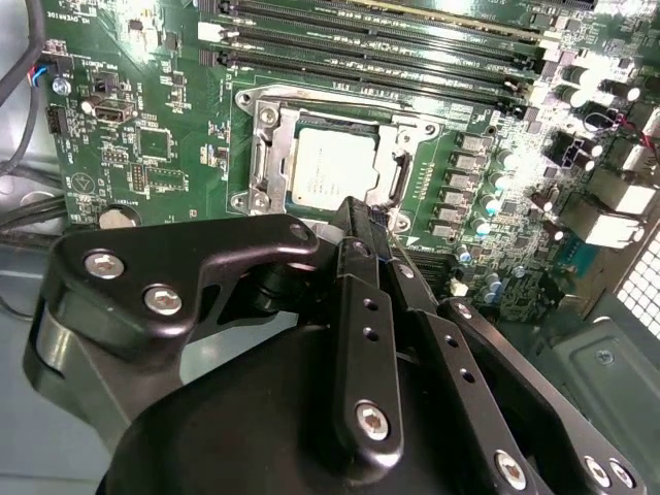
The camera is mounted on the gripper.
true distance the spot at pixel (133,75) to the spot at pixel (485,18) ... 16.6cm
the spot at pixel (373,297) camera depth ... 9.7cm
the spot at pixel (133,75) depth estimate ... 19.3cm
